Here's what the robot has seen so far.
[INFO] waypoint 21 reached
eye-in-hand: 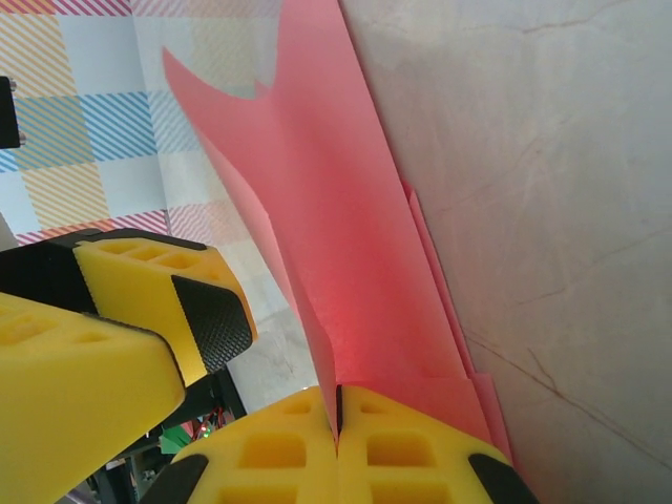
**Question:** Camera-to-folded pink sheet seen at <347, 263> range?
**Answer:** about 104 millimeters

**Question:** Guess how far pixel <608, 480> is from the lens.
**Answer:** about 61 millimeters

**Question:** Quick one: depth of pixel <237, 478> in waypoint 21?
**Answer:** about 58 millimeters

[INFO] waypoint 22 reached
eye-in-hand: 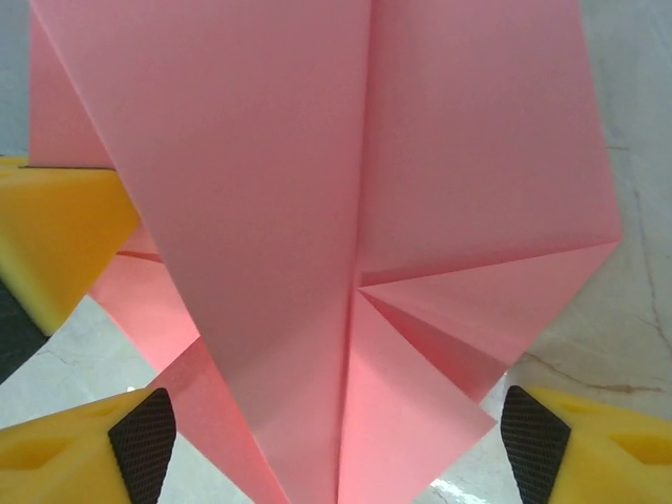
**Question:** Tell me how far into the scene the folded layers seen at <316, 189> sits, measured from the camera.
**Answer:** about 88 millimeters

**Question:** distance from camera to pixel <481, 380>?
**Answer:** about 97 millimeters

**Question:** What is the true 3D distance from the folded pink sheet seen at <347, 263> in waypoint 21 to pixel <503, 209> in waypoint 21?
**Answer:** about 45 millimeters

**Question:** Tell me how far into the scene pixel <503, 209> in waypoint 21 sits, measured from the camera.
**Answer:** about 67 millimeters

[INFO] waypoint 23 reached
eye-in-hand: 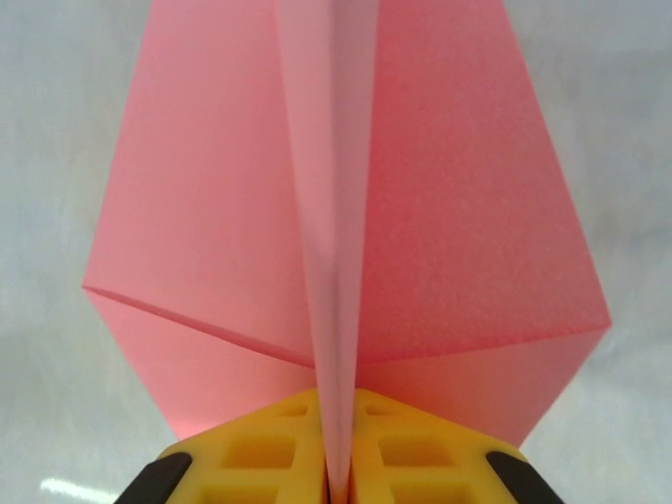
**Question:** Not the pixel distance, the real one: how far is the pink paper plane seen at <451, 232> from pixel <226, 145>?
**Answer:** about 52 millimeters

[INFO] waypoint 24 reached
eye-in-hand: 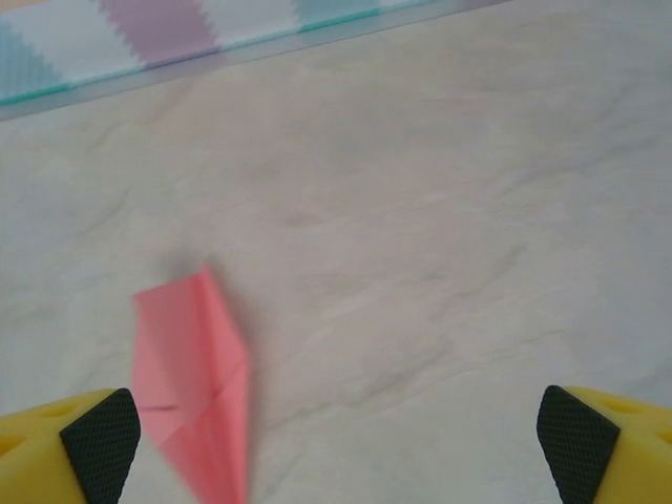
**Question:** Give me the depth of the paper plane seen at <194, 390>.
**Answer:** about 316 millimeters

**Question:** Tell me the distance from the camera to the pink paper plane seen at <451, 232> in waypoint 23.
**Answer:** about 89 millimeters

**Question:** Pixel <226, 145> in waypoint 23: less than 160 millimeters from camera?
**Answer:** yes

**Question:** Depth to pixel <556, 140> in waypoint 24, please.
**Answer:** about 348 millimeters

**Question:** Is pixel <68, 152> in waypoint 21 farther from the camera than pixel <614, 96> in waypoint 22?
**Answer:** yes

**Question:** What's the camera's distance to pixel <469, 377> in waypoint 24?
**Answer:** about 300 millimeters

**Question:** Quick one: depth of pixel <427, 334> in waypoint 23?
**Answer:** about 89 millimeters

